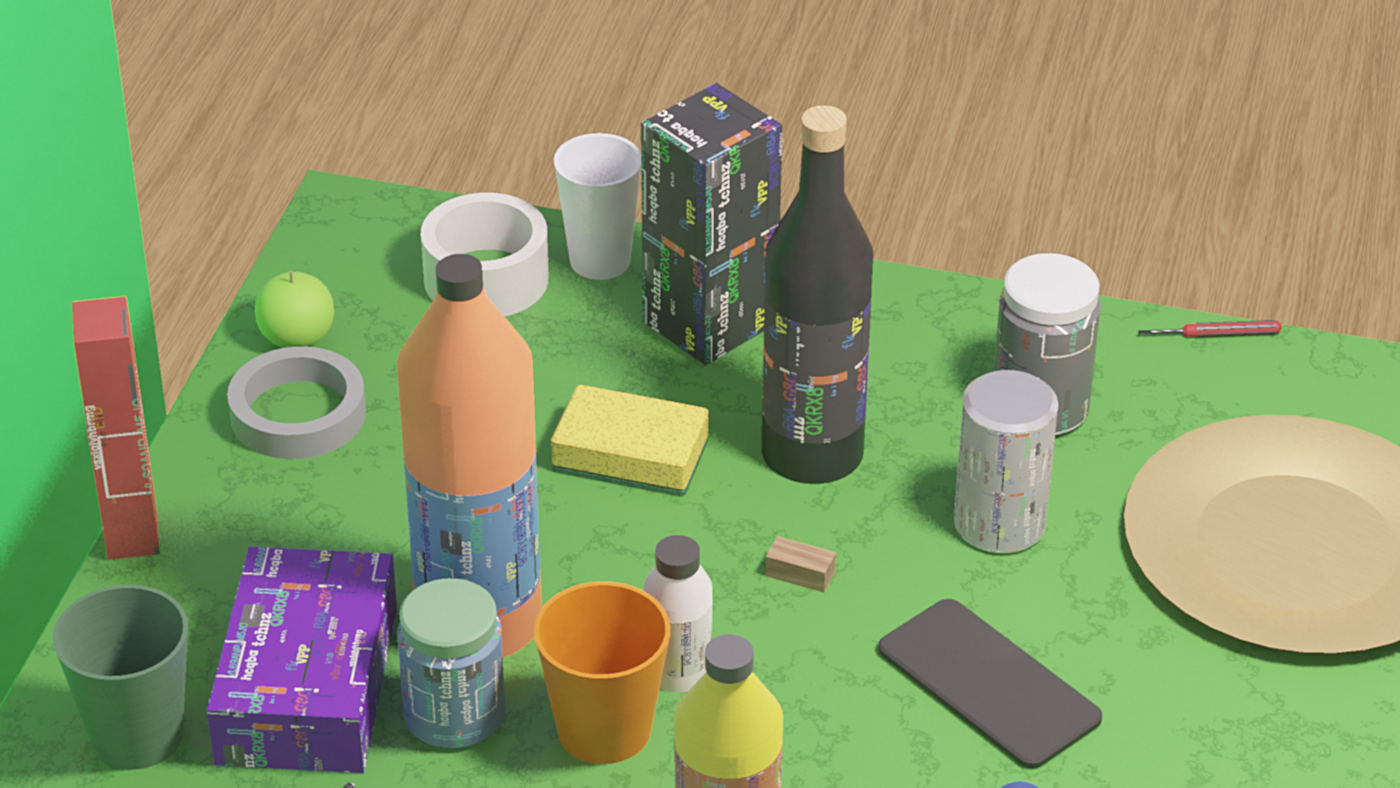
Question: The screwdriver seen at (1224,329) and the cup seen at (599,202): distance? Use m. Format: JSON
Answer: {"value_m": 0.5}

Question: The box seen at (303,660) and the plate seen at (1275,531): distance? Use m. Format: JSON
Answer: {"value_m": 0.7}

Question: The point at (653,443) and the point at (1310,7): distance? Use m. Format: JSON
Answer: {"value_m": 2.4}

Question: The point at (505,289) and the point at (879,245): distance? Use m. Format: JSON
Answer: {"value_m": 1.7}

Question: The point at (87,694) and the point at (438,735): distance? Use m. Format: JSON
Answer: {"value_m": 0.2}

